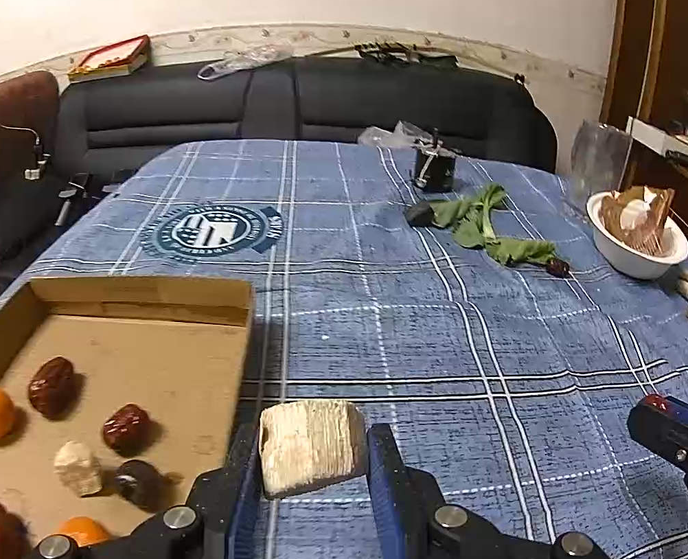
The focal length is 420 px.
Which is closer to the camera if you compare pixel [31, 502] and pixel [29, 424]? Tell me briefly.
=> Closer: pixel [31, 502]
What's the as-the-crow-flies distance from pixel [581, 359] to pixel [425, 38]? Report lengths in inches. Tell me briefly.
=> Estimated: 56.7 inches.
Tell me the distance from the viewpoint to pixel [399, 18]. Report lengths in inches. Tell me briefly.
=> It's about 53.0 inches away.
